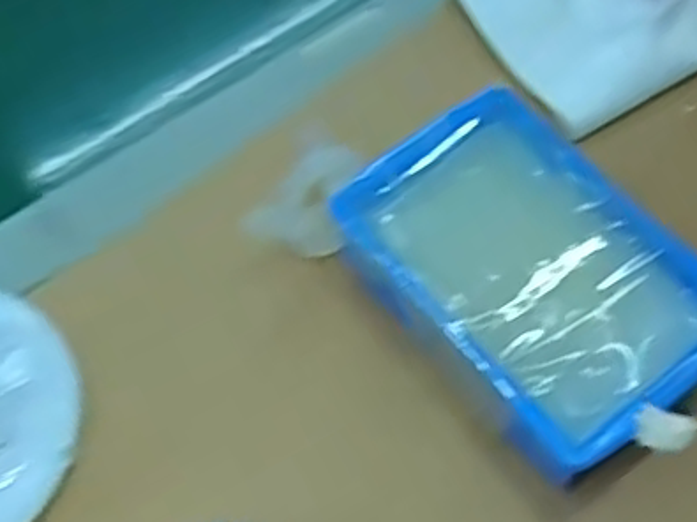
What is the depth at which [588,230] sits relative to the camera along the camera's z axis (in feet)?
1.239

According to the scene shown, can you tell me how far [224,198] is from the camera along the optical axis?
431mm

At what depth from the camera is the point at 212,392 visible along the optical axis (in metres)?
0.417

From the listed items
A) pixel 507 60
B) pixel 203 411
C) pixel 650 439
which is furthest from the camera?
pixel 507 60

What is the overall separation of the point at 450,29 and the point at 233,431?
24.1 cm

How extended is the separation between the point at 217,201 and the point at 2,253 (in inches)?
4.04

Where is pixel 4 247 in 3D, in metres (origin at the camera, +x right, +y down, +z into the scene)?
(-0.155, -0.006, 0.451)

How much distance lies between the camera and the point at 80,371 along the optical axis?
411mm

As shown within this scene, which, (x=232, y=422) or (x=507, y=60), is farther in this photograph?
(x=507, y=60)

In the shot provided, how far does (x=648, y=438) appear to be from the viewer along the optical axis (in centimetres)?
28.2

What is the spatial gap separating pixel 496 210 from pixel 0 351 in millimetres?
206

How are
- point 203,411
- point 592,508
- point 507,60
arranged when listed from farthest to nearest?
point 507,60 > point 203,411 > point 592,508

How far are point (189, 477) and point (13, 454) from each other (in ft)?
0.226

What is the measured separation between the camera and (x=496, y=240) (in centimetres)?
38.4

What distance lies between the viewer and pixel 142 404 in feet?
1.351

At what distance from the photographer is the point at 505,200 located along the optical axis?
15.41 inches

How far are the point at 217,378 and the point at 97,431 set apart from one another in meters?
0.052

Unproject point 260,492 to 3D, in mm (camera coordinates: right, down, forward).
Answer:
(-36, 95, 406)

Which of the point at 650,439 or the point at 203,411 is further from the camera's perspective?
the point at 203,411

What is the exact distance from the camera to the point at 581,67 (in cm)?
46.8

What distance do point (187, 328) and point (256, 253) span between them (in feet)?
0.143

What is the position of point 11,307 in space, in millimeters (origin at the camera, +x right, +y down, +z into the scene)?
(-141, 20, 418)

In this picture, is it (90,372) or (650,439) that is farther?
(90,372)
